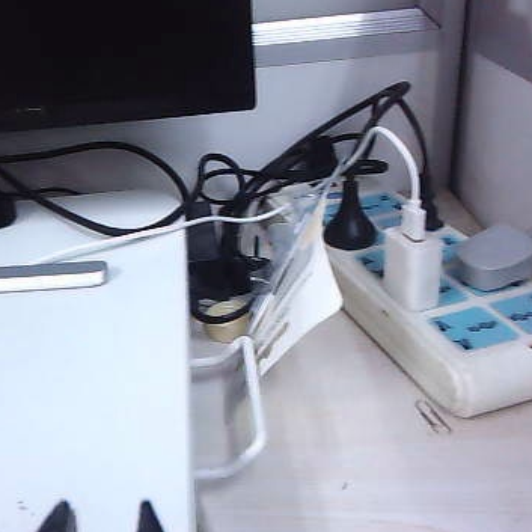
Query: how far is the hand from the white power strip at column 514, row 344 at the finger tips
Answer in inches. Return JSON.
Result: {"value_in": 12.9}
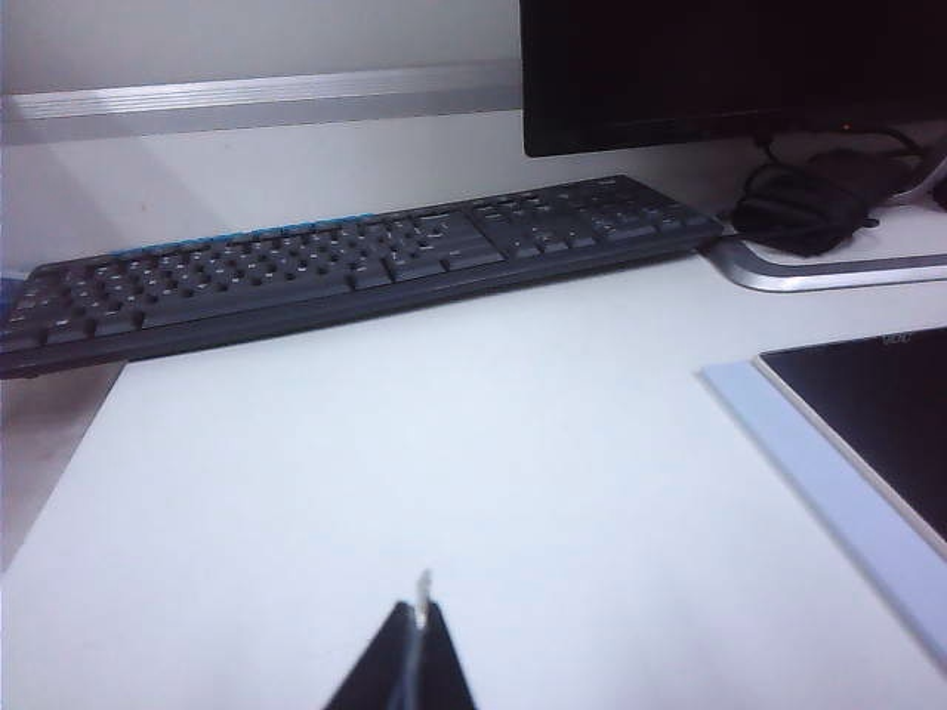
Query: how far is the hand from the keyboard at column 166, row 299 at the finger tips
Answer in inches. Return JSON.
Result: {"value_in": 13.4}
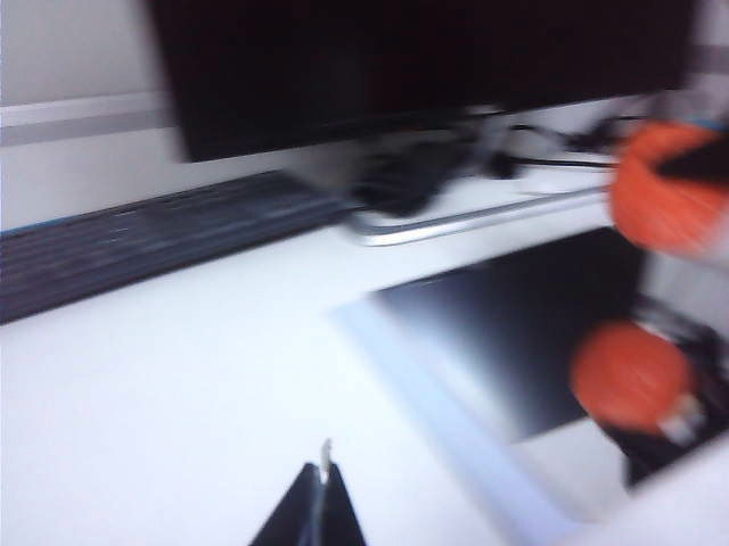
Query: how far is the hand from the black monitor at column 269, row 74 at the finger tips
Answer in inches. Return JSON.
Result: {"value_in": 14.2}
